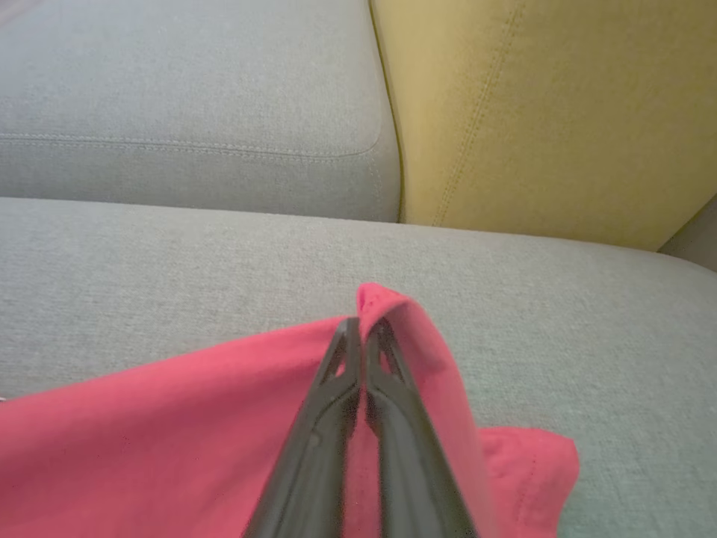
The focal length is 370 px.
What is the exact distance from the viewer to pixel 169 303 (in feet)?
0.642

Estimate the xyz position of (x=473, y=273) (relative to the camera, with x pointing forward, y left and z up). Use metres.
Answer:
(0.250, -0.078, -0.003)

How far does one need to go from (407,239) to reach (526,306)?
95 mm

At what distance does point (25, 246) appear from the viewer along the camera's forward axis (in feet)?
0.721

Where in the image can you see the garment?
(104, 441)

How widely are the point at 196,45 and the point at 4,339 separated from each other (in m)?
0.410

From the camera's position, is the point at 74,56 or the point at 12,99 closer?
the point at 12,99

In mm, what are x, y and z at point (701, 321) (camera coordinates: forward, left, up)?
(250, -243, -37)

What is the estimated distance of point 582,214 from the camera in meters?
0.366

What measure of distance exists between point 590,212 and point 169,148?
42.2 centimetres

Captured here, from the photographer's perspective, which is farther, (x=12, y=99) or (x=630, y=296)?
(x=12, y=99)

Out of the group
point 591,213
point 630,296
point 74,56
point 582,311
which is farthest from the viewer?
point 74,56

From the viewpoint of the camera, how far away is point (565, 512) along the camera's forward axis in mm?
145

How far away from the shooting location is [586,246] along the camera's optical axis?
31.2 cm

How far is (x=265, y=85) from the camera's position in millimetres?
425

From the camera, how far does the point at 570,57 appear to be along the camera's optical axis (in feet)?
0.882

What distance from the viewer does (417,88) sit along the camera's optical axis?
42.6 cm

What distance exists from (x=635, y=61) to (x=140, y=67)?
463mm
